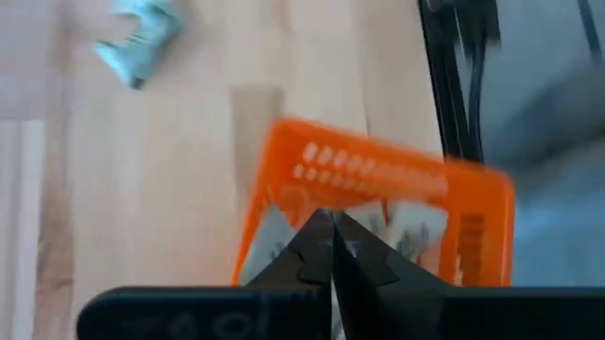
Input: What horizontal-and-vertical displacement aligns the gripper with the orange bin at (333, 169) (centimeters)?
Output: right 0.4 / up 0.5
Input: How far away along the pointing direction is the orange bin at (333, 169) from the gripper fingertips (centimeters)? Leave out the unit.
Output: 4.7
